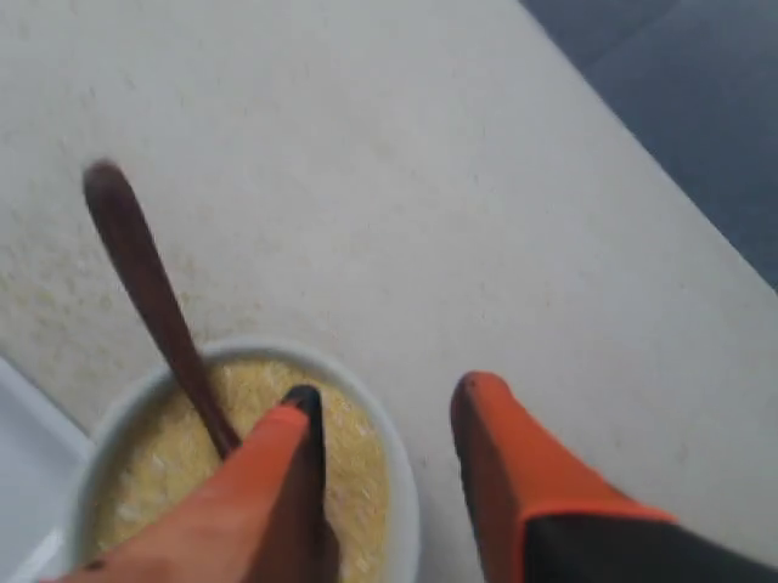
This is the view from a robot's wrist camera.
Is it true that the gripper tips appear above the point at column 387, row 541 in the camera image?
Yes.
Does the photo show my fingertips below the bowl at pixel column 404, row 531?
No.
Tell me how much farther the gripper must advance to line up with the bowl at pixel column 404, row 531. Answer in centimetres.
Approx. 8.6 centimetres.
